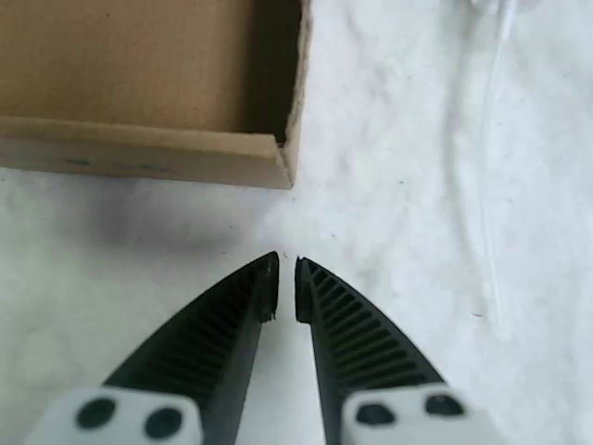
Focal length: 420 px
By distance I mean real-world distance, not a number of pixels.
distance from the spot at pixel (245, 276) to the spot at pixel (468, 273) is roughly 81 mm
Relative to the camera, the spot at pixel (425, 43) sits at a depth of 159 mm.
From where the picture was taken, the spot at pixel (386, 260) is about 154 mm away.
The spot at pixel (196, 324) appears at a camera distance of 103 mm.
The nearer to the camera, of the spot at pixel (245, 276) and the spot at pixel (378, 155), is the spot at pixel (245, 276).
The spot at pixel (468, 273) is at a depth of 152 mm.
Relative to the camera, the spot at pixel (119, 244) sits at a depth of 162 mm.
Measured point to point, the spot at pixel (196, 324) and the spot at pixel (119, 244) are 76 mm apart.
